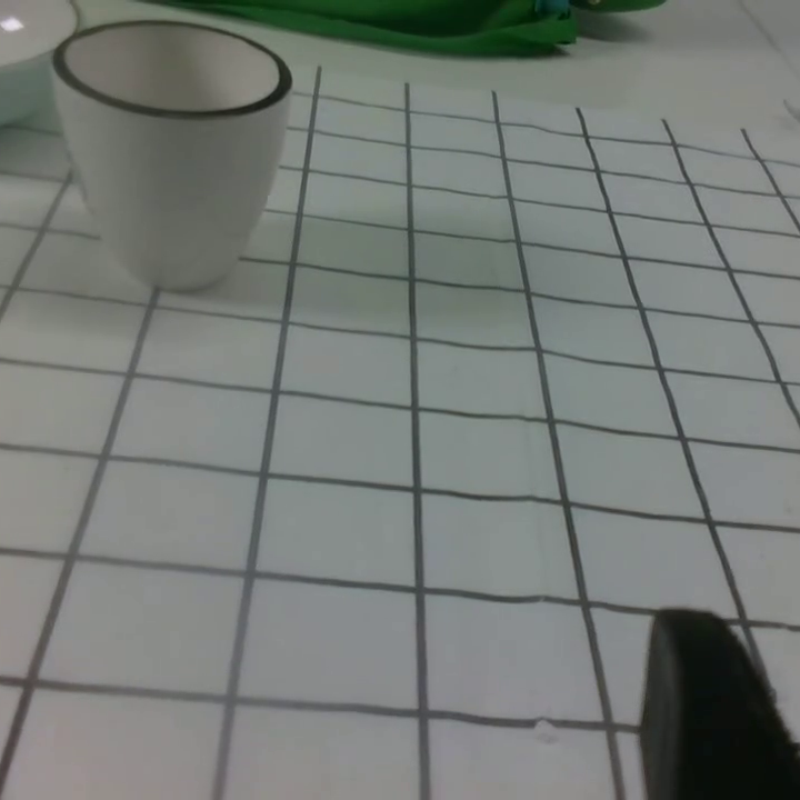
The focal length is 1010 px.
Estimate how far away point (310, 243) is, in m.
0.410
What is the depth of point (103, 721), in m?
0.237
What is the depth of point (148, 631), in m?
0.258
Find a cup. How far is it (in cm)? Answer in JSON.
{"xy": [170, 87], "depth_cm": 36.8}
